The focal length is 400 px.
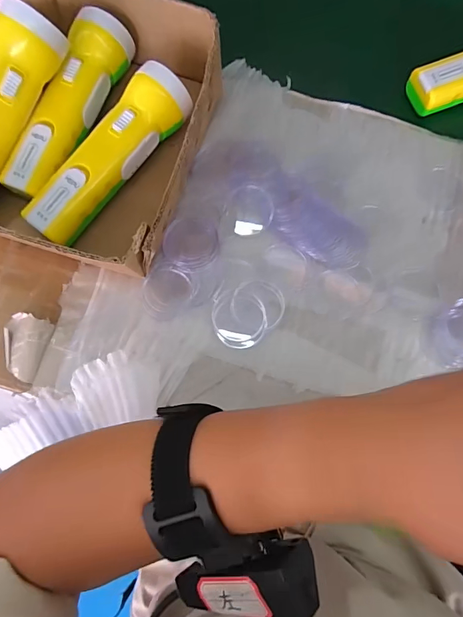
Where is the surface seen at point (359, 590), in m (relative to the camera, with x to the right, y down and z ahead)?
(0.087, 0.192, 0.269)

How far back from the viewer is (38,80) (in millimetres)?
316

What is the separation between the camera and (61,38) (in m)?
0.31

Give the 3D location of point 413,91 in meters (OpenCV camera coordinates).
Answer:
(0.178, -0.212, 0.391)

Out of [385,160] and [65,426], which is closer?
[65,426]

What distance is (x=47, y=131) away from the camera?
328 mm

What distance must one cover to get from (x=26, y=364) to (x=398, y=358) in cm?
30.5

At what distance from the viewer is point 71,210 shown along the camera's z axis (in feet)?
1.01

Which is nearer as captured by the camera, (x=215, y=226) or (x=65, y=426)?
(x=65, y=426)

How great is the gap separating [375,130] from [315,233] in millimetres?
124

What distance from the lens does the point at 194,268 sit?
340 mm

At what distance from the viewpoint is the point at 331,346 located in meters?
0.33

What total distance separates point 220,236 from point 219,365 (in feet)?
0.36

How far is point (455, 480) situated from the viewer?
0.457 ft

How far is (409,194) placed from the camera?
0.36m

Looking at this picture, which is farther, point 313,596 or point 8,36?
point 8,36

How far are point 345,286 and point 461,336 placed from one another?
105mm

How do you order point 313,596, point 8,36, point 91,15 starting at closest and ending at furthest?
point 313,596, point 8,36, point 91,15

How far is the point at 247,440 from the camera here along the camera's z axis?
0.17 meters

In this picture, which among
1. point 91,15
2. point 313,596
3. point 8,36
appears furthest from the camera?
point 91,15

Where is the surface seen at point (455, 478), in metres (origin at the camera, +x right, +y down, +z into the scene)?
(0.079, 0.060, 0.139)

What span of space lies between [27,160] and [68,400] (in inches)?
7.72

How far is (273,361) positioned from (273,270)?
3.07 inches
